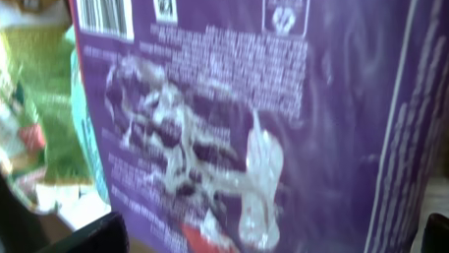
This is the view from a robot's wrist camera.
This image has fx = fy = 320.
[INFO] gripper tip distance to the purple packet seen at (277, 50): 5.6 centimeters
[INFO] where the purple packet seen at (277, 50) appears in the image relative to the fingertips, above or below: above
